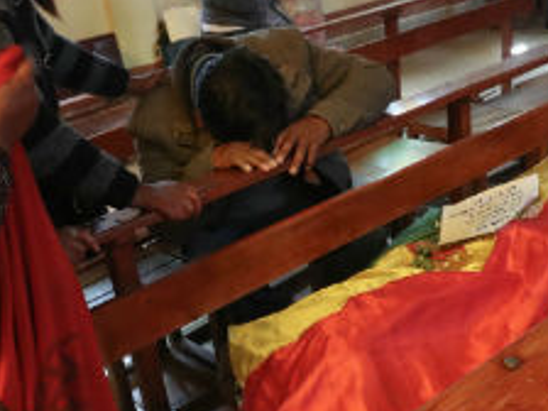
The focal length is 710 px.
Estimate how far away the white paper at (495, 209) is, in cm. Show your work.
Edges: (438, 232), (539, 191)
True span ≈ 28.1 cm
Span in pixels = √((539 - 438)² + (232 - 191)²) = 109 px
Depth = focal length · true span / span in pixels = 710 · 28.1 / 109 = 183.0 cm
